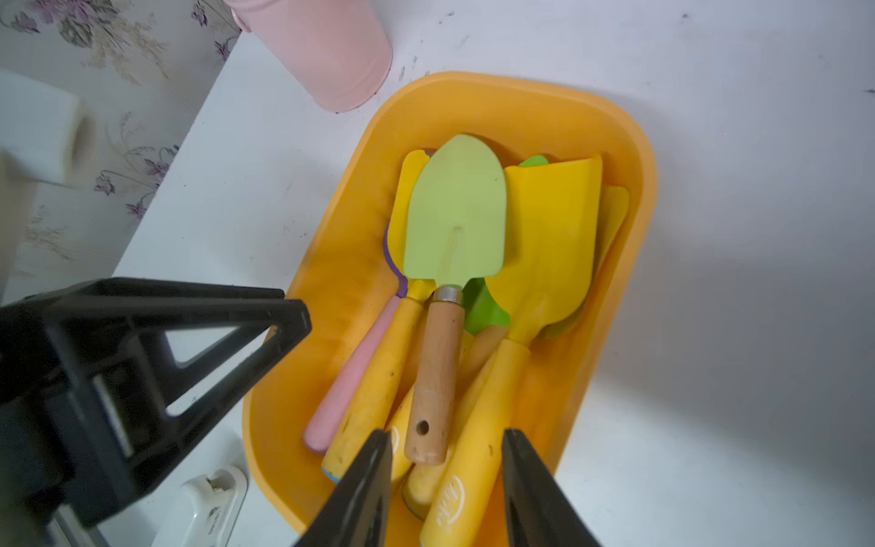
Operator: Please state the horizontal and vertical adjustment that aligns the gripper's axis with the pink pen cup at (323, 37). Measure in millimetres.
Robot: Left: 92mm; up: 135mm
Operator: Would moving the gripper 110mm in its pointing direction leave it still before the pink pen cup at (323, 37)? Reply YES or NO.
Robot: YES
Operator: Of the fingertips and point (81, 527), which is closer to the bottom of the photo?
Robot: Point (81, 527)
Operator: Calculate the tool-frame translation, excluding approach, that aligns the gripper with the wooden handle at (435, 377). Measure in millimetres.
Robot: Left: 2mm; down: 33mm
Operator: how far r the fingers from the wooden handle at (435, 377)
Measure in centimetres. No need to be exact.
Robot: 7cm
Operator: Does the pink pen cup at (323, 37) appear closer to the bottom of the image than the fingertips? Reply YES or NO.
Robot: NO
